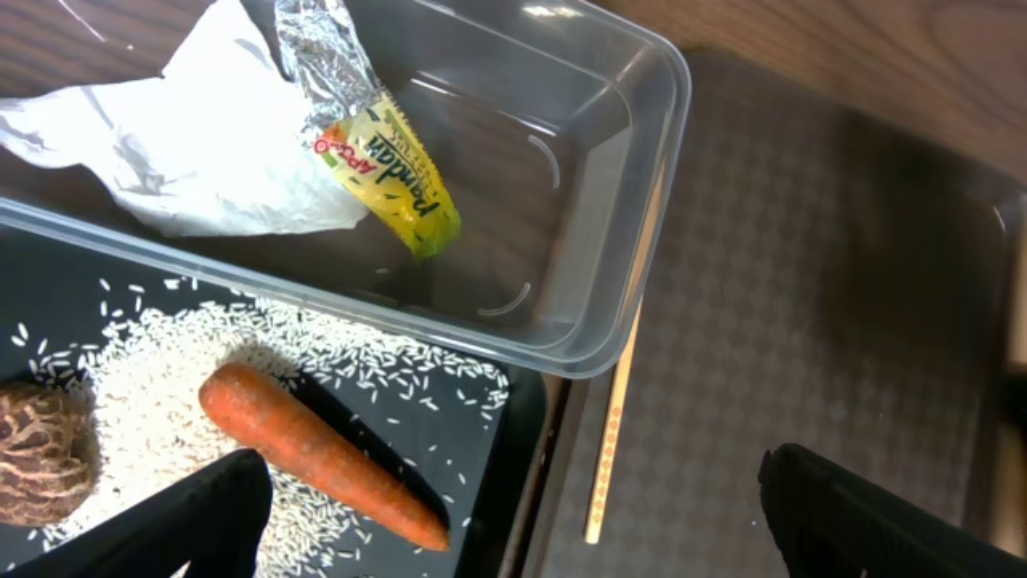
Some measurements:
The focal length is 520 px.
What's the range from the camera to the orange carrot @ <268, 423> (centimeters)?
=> 22.1 centimeters
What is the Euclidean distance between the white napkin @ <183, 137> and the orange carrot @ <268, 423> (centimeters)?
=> 13.3 centimeters
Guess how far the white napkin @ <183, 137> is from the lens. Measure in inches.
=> 9.1 inches
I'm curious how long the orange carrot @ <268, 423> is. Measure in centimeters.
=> 12.9 centimeters
